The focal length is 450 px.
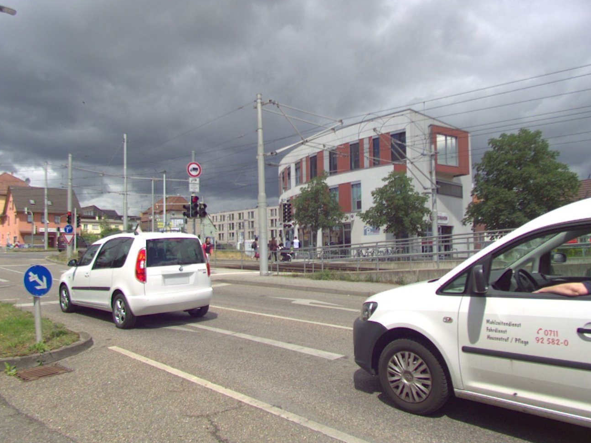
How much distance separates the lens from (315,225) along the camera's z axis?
45350 mm

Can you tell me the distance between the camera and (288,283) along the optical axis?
15324 mm

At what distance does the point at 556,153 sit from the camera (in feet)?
97.5

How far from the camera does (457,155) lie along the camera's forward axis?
147 ft

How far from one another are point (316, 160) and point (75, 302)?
4286 centimetres

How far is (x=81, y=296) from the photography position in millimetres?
8444

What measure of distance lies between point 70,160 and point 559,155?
1264 inches

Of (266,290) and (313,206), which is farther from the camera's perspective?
(313,206)

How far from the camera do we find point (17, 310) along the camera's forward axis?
33.4 ft

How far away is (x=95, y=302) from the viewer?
7.98 meters

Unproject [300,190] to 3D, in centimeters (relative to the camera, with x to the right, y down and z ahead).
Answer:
(51, -351, 5350)

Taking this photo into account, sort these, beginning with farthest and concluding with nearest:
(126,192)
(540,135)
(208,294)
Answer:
(126,192) → (540,135) → (208,294)

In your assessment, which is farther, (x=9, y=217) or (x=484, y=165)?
(x=9, y=217)

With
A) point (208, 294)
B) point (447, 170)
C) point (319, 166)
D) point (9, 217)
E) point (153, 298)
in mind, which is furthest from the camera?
point (9, 217)

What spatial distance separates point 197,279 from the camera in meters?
7.93

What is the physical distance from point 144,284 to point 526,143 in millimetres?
29224

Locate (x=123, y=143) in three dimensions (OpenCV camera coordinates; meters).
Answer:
(-15.48, -6.83, 40.24)

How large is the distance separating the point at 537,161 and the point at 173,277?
29.4 m

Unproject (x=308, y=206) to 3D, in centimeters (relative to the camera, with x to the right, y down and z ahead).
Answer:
(118, -131, 4276)

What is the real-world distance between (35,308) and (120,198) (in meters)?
30.4

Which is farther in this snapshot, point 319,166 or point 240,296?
point 319,166

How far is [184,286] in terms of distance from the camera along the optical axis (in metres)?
7.68

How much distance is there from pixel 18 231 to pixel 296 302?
252ft
